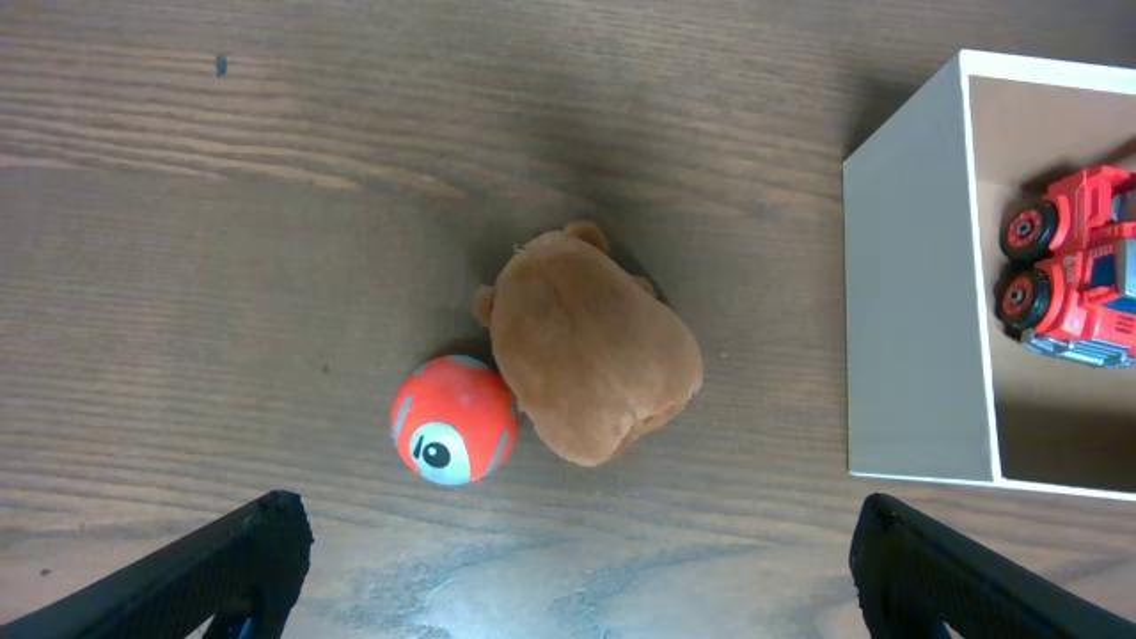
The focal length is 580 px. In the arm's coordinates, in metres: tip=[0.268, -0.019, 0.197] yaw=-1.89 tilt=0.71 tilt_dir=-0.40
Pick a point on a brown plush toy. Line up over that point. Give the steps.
Brown plush toy: pixel (597, 355)
Where the gripper would land: (538, 486)
Gap right in the image ≈ 0.020 m
Gap up in the image ≈ 0.052 m
Image right, in the arm's axes = (cos(yaw), sin(yaw)) = (cos(-1.89), sin(-1.89)) = (-0.314, -0.949)
Image up, in the arm's axes = (-sin(yaw), cos(yaw)) = (0.949, -0.314)
Move = gap right × image right + gap up × image up = 0.020 × (-0.314, -0.949) + 0.052 × (0.949, -0.314) = (0.043, -0.035) m
Target = tip + move = (0.268, -0.019) + (0.043, -0.035) = (0.311, -0.054) m
Length of the move = √(0.043² + (-0.035)²) = 0.055 m
Already lined up (within 0.02 m)? 0.055 ≥ 0.02, so no
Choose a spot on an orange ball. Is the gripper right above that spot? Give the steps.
Orange ball: pixel (455, 419)
Where the gripper would land: (538, 486)
Gap right in the image ≈ -0.037 m
Gap up in the image ≈ 0.029 m
Image right, in the arm's axes = (cos(yaw), sin(yaw)) = (cos(-1.89), sin(-1.89)) = (-0.314, -0.949)
Image up, in the arm's axes = (-sin(yaw), cos(yaw)) = (0.949, -0.314)
Move = gap right × image right + gap up × image up = -0.037 × (-0.314, -0.949) + 0.029 × (0.949, -0.314) = (0.039, 0.026) m
Target = tip + move = (0.268, -0.019) + (0.039, 0.026) = (0.307, 0.007) m
Length of the move = √(0.039² + 0.026²) = 0.047 m
Lined up (within 0.02 m)? 0.047 ≥ 0.02, so no
